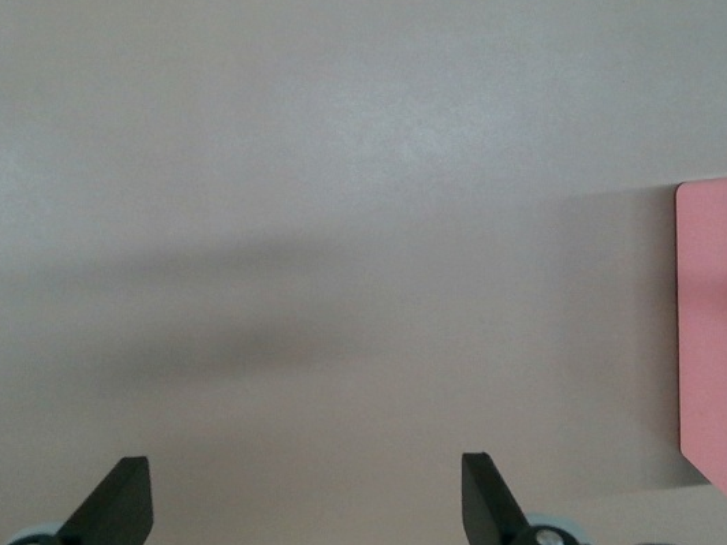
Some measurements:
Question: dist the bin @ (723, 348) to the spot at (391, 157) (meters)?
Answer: The segment joining the bin @ (723, 348) and the spot at (391, 157) has a length of 0.355 m.

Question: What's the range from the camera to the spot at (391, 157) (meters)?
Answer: Measured from the camera, the spot at (391, 157) is 0.521 m away.

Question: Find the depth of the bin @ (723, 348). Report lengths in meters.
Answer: The bin @ (723, 348) is at a depth of 0.494 m.

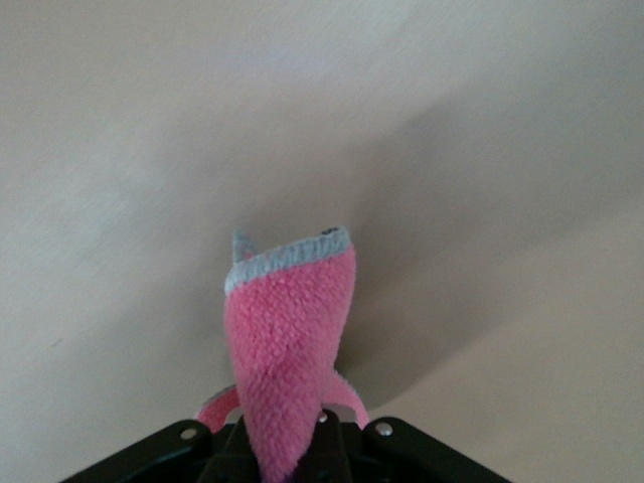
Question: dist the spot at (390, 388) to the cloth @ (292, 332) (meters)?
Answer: The segment joining the spot at (390, 388) and the cloth @ (292, 332) has a length of 0.143 m.

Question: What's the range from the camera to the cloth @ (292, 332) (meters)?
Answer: Measured from the camera, the cloth @ (292, 332) is 0.111 m away.

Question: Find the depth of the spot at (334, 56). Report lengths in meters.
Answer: The spot at (334, 56) is at a depth of 0.164 m.

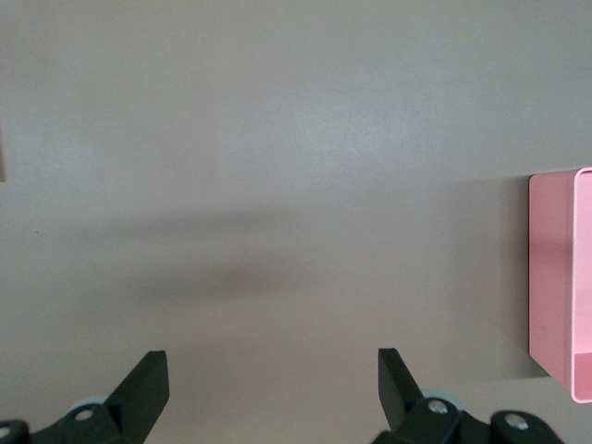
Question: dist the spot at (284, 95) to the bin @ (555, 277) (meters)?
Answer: The segment joining the spot at (284, 95) and the bin @ (555, 277) has a length of 0.462 m.

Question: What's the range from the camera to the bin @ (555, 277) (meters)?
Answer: Measured from the camera, the bin @ (555, 277) is 0.498 m away.

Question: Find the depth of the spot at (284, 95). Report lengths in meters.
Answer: The spot at (284, 95) is at a depth of 0.518 m.

